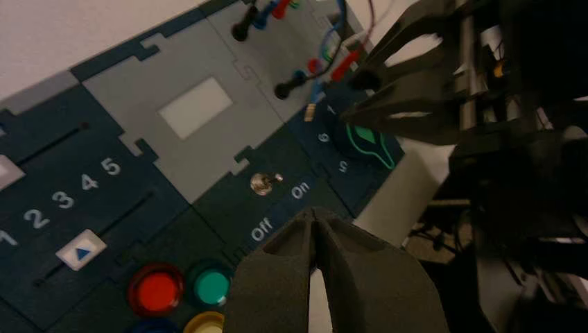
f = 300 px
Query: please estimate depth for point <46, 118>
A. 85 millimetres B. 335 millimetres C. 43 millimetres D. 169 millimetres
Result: D. 169 millimetres
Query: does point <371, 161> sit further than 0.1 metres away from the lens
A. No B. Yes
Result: B. Yes
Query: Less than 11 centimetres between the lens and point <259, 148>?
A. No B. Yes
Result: A. No
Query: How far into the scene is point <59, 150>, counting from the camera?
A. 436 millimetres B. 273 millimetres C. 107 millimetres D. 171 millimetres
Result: D. 171 millimetres
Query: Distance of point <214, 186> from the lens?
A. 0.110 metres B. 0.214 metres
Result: B. 0.214 metres
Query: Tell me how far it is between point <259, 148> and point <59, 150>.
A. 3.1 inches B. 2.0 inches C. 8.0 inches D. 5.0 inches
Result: D. 5.0 inches
